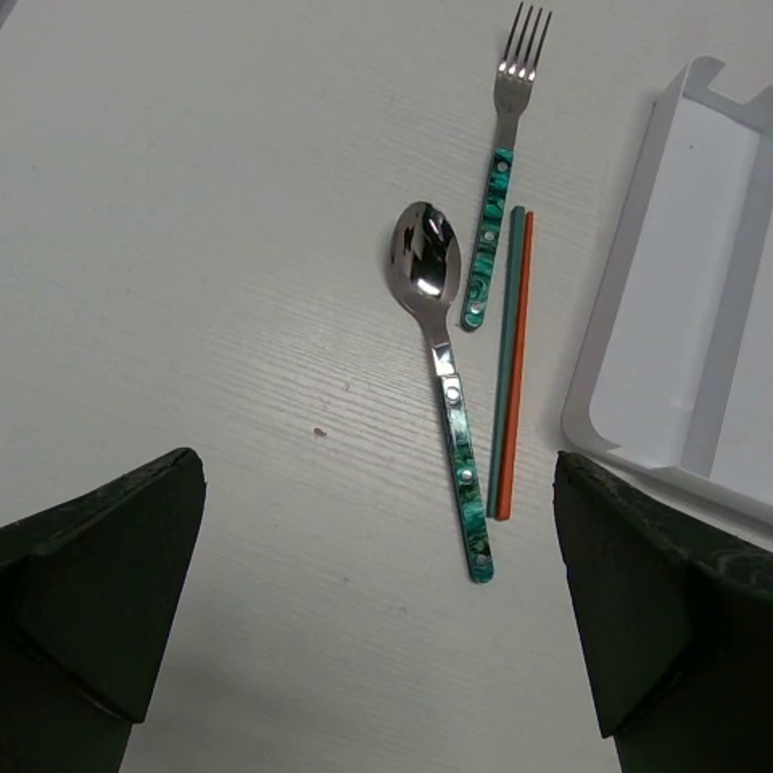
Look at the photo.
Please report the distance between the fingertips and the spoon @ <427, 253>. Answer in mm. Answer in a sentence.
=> The spoon @ <427, 253> lies roughly 224 millimeters from the fingertips.
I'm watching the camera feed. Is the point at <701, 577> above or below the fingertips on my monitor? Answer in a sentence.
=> In the photo, the point at <701, 577> is below the fingertips.
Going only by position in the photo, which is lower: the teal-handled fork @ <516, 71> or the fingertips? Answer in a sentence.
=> In the photo, the fingertips appear lower than the teal-handled fork @ <516, 71>.
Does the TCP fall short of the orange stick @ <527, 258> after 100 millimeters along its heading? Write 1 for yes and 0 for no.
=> 1
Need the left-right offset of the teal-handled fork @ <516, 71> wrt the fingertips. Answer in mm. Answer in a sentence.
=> The lateral move that lines the hand up with the teal-handled fork @ <516, 71> is 80 millimeters right.
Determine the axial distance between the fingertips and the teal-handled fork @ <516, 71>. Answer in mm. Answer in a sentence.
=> Looking down the gripper's axis, the fingertips are behind the teal-handled fork @ <516, 71> by 341 millimeters.
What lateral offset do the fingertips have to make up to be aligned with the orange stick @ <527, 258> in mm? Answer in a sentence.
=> For the fingers to line up with the orange stick @ <527, 258>, the hand should shift 82 millimeters right.
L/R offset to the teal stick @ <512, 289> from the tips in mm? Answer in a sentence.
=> The left/right gap between the gripper fingers and the teal stick @ <512, 289> measures 73 millimeters right.
